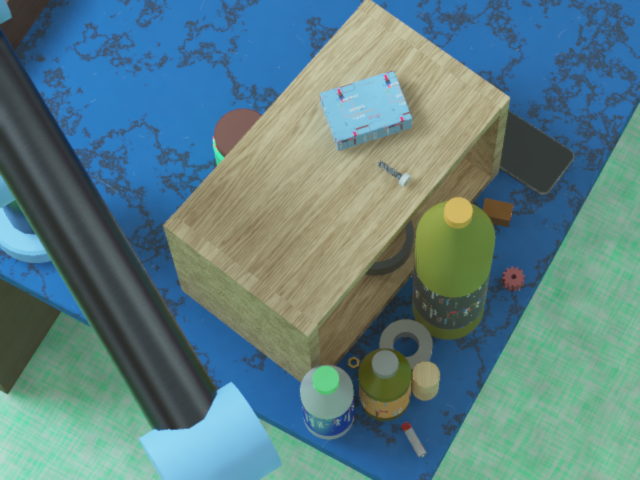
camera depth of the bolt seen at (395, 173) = 207 cm.
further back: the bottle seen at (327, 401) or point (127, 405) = Point (127, 405).
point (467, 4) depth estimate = 240 cm.
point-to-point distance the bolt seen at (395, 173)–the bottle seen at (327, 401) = 27 cm.
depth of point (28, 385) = 302 cm.
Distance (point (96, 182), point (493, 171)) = 50 cm.
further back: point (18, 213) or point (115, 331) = Point (18, 213).
